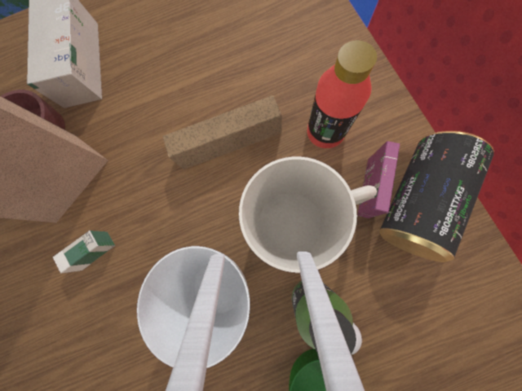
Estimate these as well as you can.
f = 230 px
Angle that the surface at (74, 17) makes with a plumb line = 0 deg
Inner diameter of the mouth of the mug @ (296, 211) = 8 cm
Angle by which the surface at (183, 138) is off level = 0 deg
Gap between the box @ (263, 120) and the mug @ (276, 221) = 7 cm
